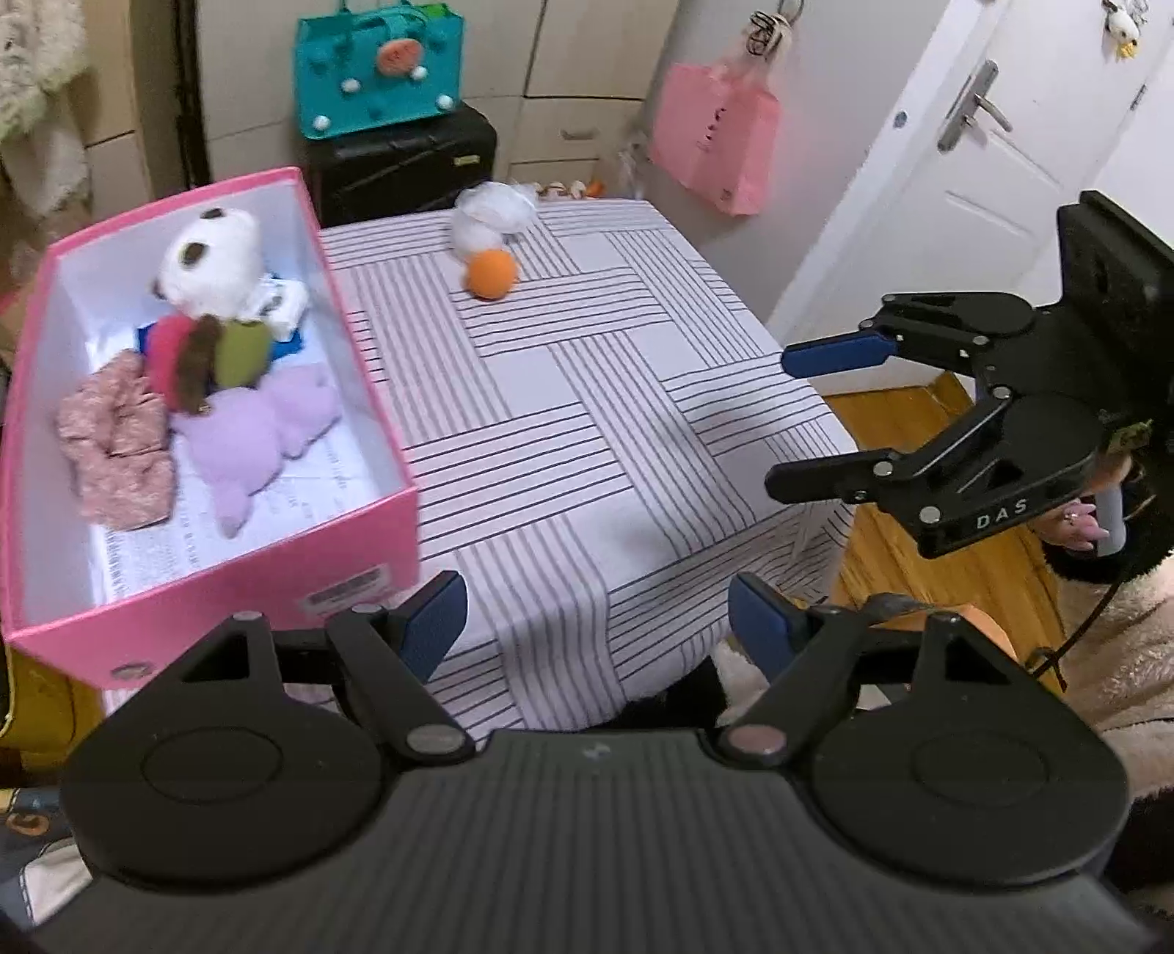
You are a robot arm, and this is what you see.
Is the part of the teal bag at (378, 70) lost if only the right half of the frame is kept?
yes

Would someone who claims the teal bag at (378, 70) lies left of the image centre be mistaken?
no

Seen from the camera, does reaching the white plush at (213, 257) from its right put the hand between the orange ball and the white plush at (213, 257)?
yes

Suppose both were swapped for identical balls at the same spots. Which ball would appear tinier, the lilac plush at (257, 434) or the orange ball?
the orange ball

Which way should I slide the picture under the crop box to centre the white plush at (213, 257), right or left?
right

